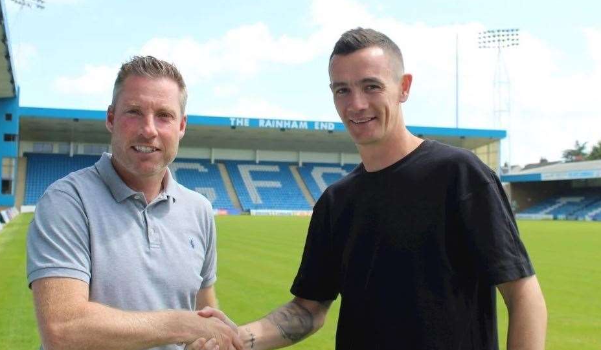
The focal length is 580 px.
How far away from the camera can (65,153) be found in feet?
165

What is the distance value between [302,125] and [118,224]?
152 ft

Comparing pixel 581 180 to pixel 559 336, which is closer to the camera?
pixel 559 336

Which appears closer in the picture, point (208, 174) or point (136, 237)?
point (136, 237)

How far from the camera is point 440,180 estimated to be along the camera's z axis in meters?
2.19

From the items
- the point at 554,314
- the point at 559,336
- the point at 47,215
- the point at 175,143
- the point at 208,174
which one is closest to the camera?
the point at 47,215

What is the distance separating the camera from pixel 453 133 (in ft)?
172

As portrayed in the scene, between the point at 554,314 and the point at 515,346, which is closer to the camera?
the point at 515,346

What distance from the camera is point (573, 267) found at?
12.6 m

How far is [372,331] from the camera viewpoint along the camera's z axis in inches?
87.0

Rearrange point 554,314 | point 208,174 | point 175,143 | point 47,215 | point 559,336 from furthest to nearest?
1. point 208,174
2. point 554,314
3. point 559,336
4. point 175,143
5. point 47,215

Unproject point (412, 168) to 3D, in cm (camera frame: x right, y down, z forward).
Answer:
(43, -3, 225)

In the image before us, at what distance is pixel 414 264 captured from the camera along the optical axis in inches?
85.0

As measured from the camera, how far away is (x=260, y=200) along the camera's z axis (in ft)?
164

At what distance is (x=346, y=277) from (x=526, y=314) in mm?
676

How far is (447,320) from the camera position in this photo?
212cm

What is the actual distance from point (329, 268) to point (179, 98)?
985mm

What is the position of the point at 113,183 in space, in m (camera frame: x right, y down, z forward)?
(-0.73, 0.03, 2.25)

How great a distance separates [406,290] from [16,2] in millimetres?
42506

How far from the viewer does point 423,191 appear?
220 centimetres

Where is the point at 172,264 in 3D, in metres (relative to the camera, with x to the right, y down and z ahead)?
(-0.51, 0.35, 2.29)

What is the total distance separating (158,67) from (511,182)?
56622 millimetres

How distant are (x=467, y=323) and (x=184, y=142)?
5271 cm
